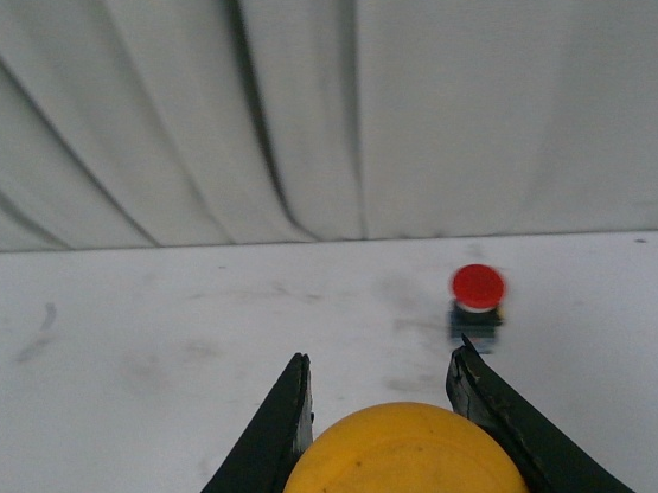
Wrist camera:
The range from the camera to the spot at pixel (66, 360) is 18 inches.
From the lens, the red-capped button near (478, 302) is about 13 inches away.
Judging by eye, the spot at pixel (623, 456) is 12 inches from the camera.
The spot at pixel (480, 403) has a depth from the camera of 3 inches.
In camera coordinates, the spot at pixel (122, 346) has a depth of 18 inches.
